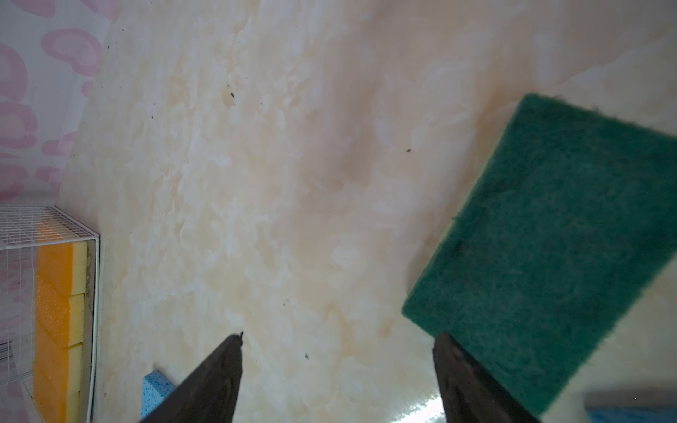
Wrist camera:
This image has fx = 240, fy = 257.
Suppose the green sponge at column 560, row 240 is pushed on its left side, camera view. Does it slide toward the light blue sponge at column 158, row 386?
No.

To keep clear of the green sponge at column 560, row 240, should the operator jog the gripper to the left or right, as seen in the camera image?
Left.

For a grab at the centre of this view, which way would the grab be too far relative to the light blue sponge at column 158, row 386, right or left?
Right.

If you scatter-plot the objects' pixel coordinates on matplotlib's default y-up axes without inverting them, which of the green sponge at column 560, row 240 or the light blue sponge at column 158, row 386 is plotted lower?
The green sponge.

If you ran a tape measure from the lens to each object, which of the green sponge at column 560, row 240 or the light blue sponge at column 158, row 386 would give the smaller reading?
The green sponge.

